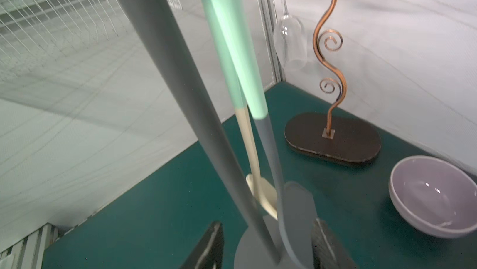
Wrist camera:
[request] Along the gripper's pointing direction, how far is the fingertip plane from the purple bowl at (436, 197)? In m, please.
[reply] approximately 0.187 metres
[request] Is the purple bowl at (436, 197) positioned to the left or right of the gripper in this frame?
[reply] right
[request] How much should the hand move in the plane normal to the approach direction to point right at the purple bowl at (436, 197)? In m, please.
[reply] right 0.294 metres, down 0.177 metres
